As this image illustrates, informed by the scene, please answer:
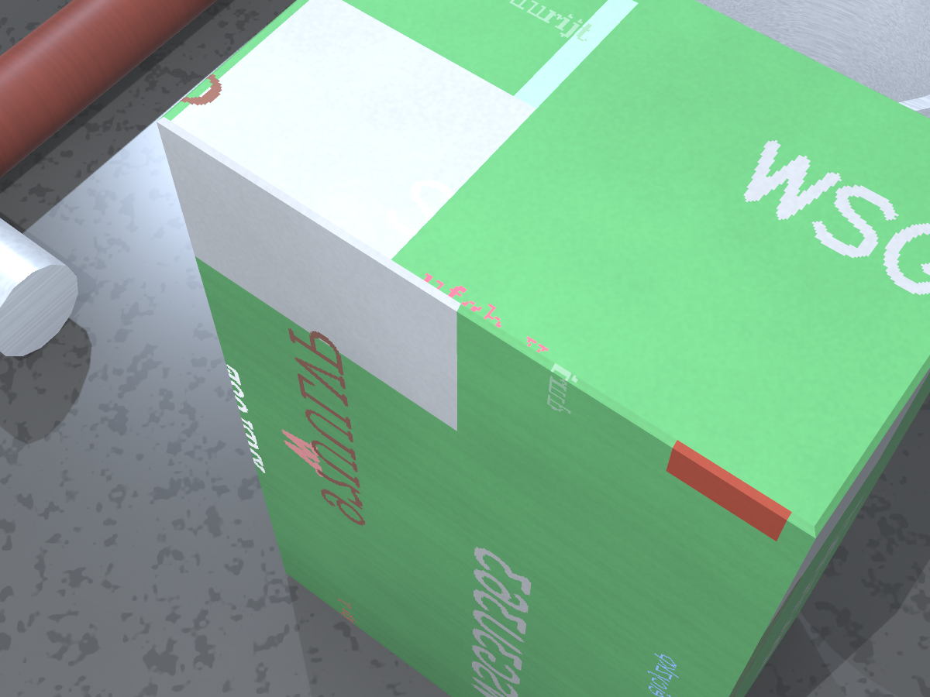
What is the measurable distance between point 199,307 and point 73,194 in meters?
0.053

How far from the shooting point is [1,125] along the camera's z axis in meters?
0.356

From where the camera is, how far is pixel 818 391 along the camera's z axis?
156 millimetres

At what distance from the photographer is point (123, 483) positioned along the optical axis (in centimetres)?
32.4

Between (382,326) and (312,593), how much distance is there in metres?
0.144

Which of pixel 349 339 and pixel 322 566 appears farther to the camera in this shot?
pixel 322 566

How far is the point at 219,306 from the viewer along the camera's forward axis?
0.700 ft

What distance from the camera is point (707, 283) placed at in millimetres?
164

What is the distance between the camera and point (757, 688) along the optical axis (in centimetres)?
29.8

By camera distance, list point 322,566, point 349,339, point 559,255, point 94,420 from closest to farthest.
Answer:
point 559,255 < point 349,339 < point 322,566 < point 94,420

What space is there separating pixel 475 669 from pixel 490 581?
0.164 ft

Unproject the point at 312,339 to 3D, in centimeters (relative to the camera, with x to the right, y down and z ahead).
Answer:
(-2.2, -0.1, 19.9)

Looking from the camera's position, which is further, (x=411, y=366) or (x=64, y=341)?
(x=64, y=341)

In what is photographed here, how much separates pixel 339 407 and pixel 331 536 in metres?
0.061

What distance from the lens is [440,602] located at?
0.824 feet

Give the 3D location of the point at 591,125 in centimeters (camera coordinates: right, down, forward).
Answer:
(1.7, -2.9, 17.8)

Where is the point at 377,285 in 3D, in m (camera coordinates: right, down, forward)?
(-0.011, -0.008, 0.172)

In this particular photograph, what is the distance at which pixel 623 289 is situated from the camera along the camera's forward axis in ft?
0.538

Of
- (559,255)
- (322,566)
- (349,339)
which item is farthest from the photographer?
(322,566)

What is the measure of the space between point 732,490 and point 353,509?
0.351ft

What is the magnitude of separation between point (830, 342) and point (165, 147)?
0.299 feet

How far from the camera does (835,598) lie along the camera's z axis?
309 mm

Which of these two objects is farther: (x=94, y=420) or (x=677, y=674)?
(x=94, y=420)
